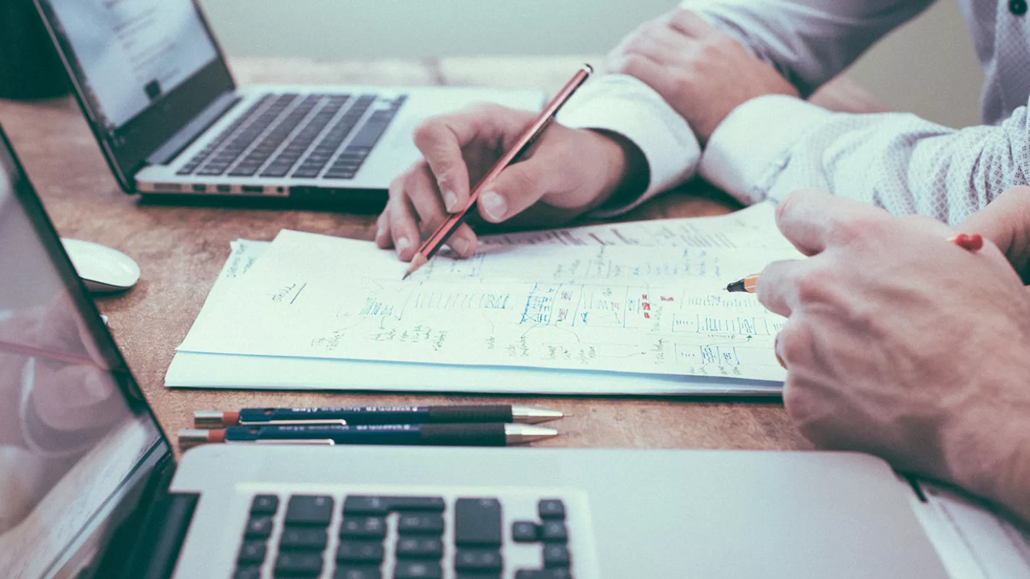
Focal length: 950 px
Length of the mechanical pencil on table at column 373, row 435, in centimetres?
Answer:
13.2
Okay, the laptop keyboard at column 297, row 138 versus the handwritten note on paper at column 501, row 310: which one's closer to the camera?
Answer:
handwritten note on paper
